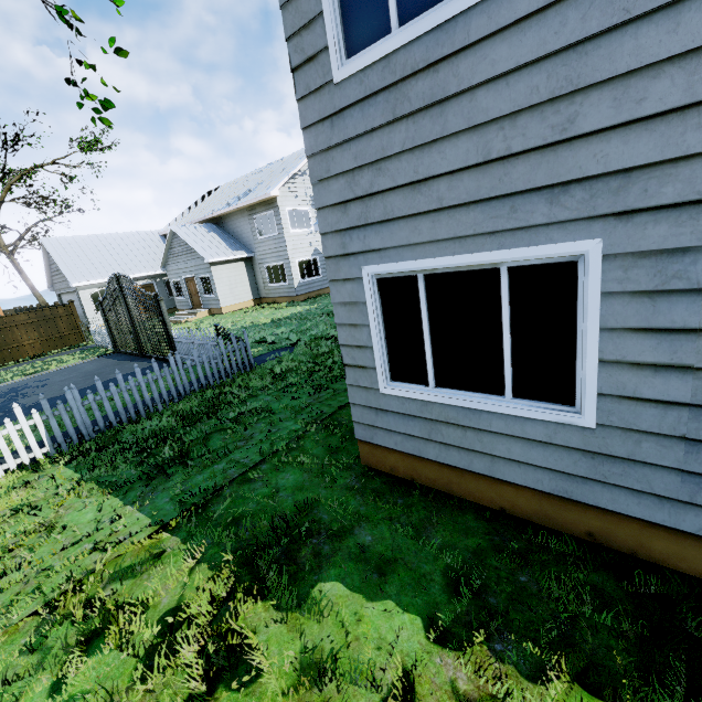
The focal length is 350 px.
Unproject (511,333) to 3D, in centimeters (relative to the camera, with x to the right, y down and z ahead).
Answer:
(133, -14, 292)

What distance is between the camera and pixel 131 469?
5599mm

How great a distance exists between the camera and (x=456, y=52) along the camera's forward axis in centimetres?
250

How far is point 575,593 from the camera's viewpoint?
2692mm

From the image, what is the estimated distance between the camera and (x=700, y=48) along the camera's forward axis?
1.82 metres

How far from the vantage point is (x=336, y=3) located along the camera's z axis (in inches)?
116

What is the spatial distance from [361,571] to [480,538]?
3.77ft

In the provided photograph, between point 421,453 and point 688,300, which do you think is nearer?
point 688,300

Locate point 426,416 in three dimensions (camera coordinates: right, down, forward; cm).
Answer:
(78, 68, 367)

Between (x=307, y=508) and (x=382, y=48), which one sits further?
(x=307, y=508)

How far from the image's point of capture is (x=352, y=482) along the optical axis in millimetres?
4373

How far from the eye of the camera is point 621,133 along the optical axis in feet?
6.89

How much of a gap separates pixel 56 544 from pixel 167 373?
4.42 m

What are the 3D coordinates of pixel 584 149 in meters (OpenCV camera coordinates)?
(1.47, -1.27, 2.23)

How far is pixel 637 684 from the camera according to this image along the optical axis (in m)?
2.11

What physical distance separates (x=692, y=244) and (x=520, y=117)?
4.32ft

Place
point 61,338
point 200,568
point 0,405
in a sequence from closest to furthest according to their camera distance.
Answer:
point 200,568
point 0,405
point 61,338

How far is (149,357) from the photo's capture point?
14.3 metres

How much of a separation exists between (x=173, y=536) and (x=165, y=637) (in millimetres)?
1228

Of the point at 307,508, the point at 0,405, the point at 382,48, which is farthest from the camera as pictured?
the point at 0,405

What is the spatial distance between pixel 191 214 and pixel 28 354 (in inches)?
585

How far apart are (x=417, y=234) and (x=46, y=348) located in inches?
907

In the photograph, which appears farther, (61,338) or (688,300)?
(61,338)
